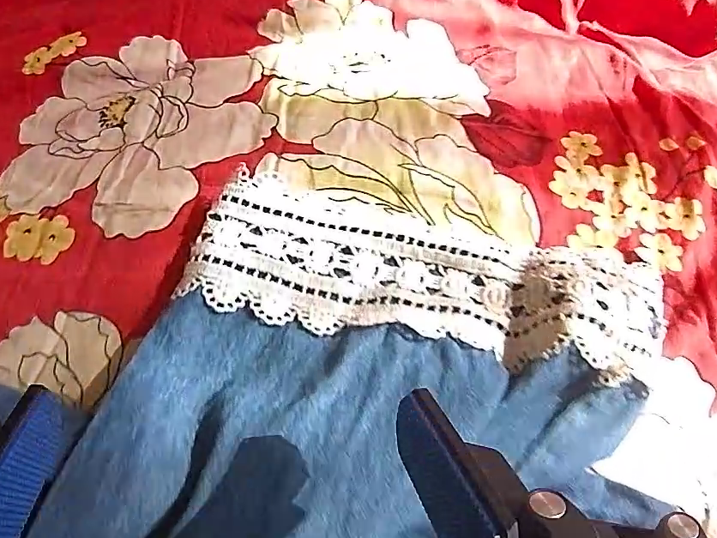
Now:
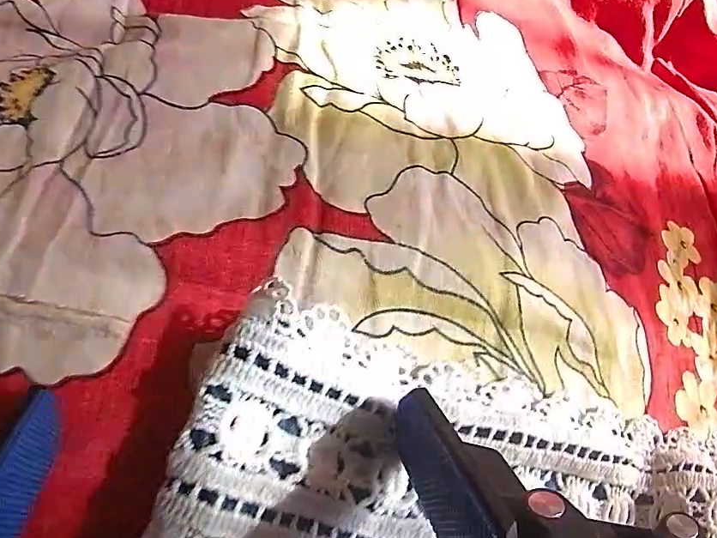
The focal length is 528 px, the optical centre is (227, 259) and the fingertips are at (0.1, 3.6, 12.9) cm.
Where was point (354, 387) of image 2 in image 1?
[291, 210]
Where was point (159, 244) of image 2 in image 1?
[194, 169]
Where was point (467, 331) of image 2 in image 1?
[376, 198]
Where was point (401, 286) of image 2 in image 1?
[330, 175]
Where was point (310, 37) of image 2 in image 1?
[285, 58]
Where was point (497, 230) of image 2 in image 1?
[399, 144]
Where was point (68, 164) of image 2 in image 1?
[146, 142]
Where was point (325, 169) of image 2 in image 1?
[289, 126]
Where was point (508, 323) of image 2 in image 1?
[404, 191]
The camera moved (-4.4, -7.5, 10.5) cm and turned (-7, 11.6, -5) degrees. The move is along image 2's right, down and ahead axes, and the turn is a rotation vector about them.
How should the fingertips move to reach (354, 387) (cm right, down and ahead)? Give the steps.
In image 1: (291, 210)
Lens distortion: small
Corrected for the turn = (291, 210) rotated by (7, -11.6, 5) degrees = (191, 145)
Disparity in y = 145 - 387 = -242 px
Pixels from centre = 145 - 259 = -114 px
Depth = (focal length · move down - pixels from centre · move ahead) / disparity = (528 · (-7.5) - (-114) · 10.5) / (-242) = (-3960 - (-1197)) / (-242) = -2763 / (-242) = 11.4 cm
Right of the camera = (x - centre x) · depth / focal length = (354 - 227) · 11.4 / 528 = 2.7 cm
Down from the camera = (y - centre y) · depth / focal length = (387 - 259) · 11.4 / 528 = 2.8 cm
From the fingertips = (right, down, depth) - fingertips = (2.7, 2.8, 11.4) - (0.1, 3.6, 12.9) = (2.6, -0.8, -1.5) cm
Would closing now pinch that exact spot? maybe
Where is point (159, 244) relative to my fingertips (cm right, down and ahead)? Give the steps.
In image 1: (194, 169)
Lens distortion: small
Corrected for the turn = (194, 169) rotated by (7, -11.6, 5) degrees = (93, 89)
Disparity in y = 89 - 244 = -155 px
Pixels from centre = 89 - 259 = -170 px
Depth = (focal length · move down - pixels from centre · move ahead) / disparity = (528 · (-7.5) - (-170) · 10.5) / (-155) = (-3960 - (-1785)) / (-155) = -2175 / (-155) = 14.0 cm
Right of the camera = (x - centre x) · depth / focal length = (159 - 227) · 14.0 / 528 = -1.8 cm
Down from the camera = (y - centre y) · depth / focal length = (244 - 259) · 14.0 / 528 = -0.4 cm
From the fingertips = (right, down, depth) - fingertips = (-1.8, -0.4, 14.0) - (0.1, 3.6, 12.9) = (-1.9, -4.0, 1.1) cm
Would closing now pinch that exact spot? no
